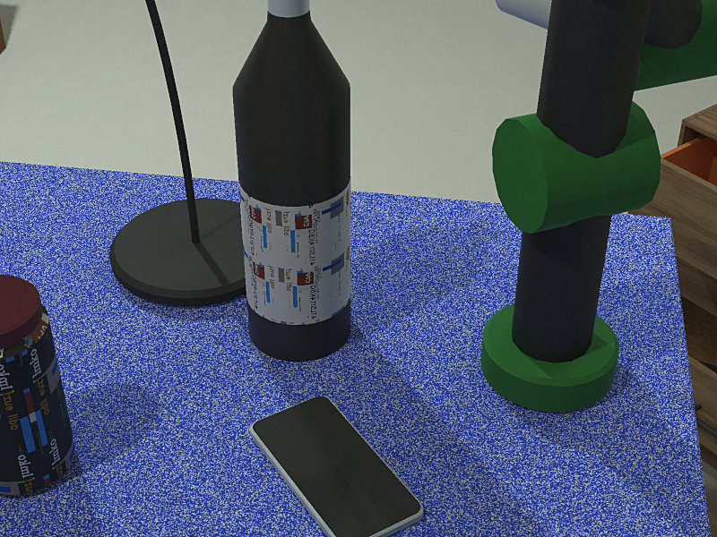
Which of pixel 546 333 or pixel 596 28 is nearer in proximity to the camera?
pixel 596 28

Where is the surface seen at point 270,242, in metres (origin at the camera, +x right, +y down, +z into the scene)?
(-0.069, -0.020, 0.882)

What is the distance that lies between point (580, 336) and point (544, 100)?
0.204 meters

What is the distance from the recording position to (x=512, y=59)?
353.5 cm

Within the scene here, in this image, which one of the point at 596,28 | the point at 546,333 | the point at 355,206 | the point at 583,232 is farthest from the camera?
the point at 355,206

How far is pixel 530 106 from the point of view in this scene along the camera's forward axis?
10.775 feet

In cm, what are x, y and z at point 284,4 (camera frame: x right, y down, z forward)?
(-5.2, -18.4, 79.3)

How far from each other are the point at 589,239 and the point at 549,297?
5.9cm

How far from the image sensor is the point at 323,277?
2.967 feet

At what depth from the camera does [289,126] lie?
81.7cm

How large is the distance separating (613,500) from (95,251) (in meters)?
0.536

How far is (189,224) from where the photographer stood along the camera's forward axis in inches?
42.62

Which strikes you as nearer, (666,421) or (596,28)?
(596,28)

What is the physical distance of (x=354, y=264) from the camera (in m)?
1.061

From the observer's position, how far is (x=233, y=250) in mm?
1048

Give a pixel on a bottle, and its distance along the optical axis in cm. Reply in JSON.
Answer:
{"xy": [294, 187], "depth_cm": 84.7}

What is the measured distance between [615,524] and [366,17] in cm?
315.4

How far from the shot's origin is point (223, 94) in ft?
10.962
